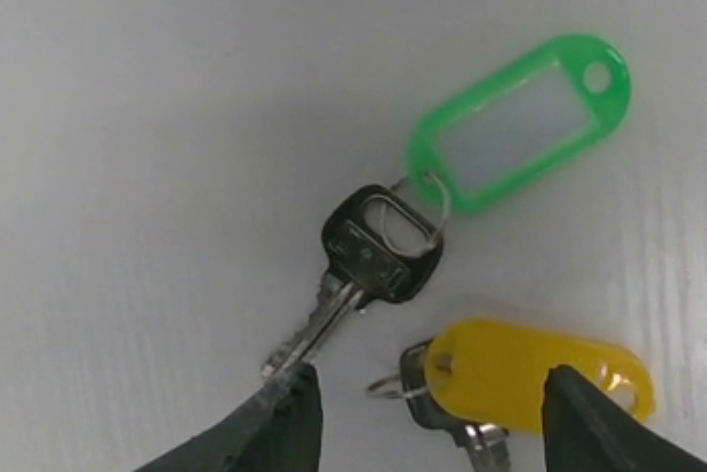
- Can you confirm whether the green tag is narrower than 4 cm?
- yes
- Image-space vertical direction needed to move the yellow key onto the green tag: up or down?
- up
